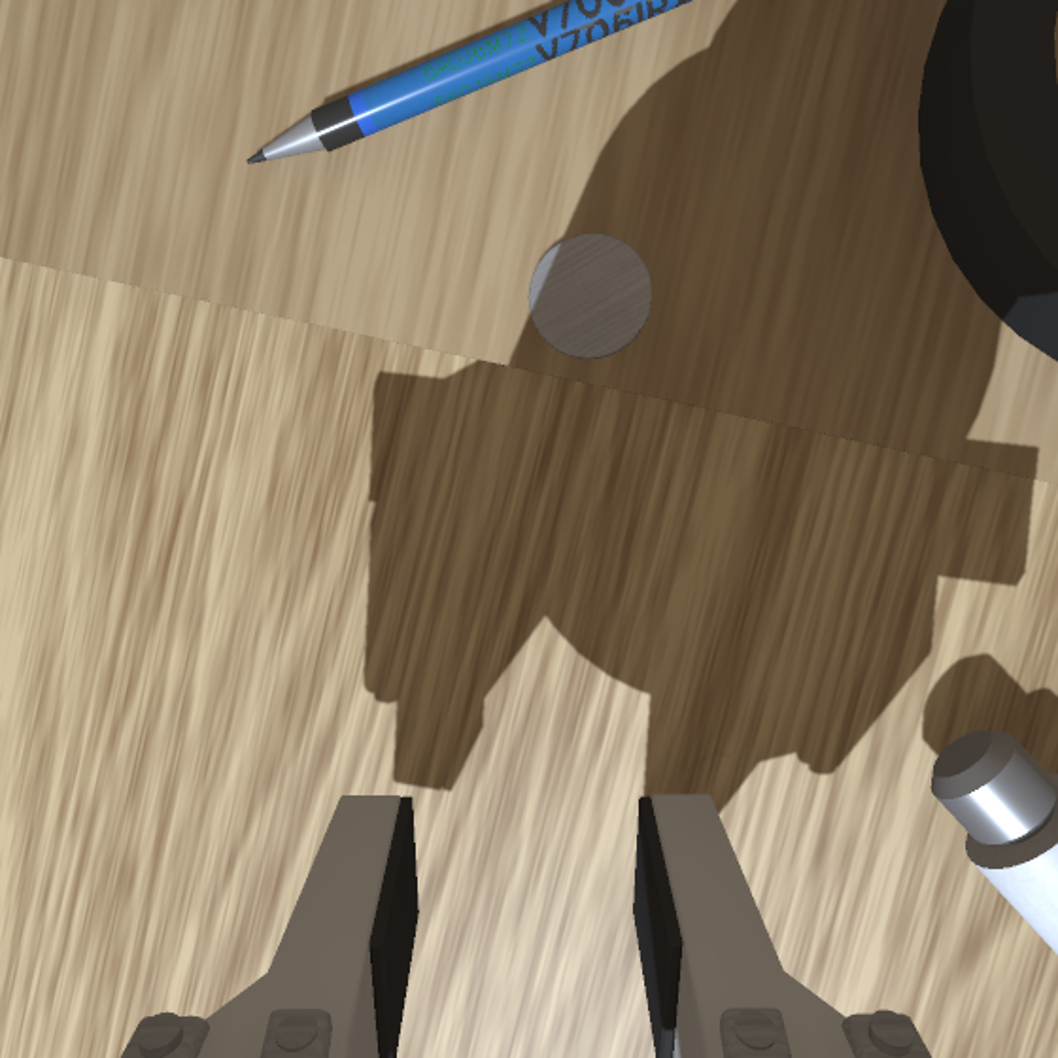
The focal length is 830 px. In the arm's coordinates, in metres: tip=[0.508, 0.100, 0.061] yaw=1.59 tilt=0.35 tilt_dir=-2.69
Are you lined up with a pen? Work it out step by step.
Pen: at (461, 72)
Where the gripper would land: (541, 812)
Error right in the image ≈ -0.012 m
Error up in the image ≈ 0.135 m
Image right, in the arm's axes = (cos(yaw), sin(yaw)) = (cos(1.59), sin(1.59)) = (-0.019, 1.000)
Image up, in the arm's axes = (-sin(yaw), cos(yaw)) = (-1.000, -0.019)
Move = error right × image right + error up × image up = -0.012 × (-0.019, 1.000) + 0.135 × (-1.000, -0.019) = (-0.135, -0.015) m
Target = tip + move = (0.508, 0.100) + (-0.135, -0.015) = (0.373, 0.085) m
Distance to move = √((-0.135)² + (-0.015)²) = 0.136 m
Lined up (within 0.02 m)? 0.136 ≥ 0.02, so no
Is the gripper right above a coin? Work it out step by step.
Coin: at (590, 295)
Where the gripper would land: (541, 812)
Error right in the image ≈ 0.010 m
Error up in the image ≈ 0.097 m
Image right, in the arm's axes = (cos(yaw), sin(yaw)) = (cos(1.59), sin(1.59)) = (-0.019, 1.000)
Image up, in the arm's axes = (-sin(yaw), cos(yaw)) = (-1.000, -0.019)
Move = error right × image right + error up × image up = 0.010 × (-0.019, 1.000) + 0.097 × (-1.000, -0.019) = (-0.097, 0.008) m
Target = tip + move = (0.508, 0.100) + (-0.097, 0.008) = (0.411, 0.108) m
Distance to move = √((-0.097)² + 0.008²) = 0.097 m
Lined up (within 0.02 m)? 0.097 ≥ 0.02, so no
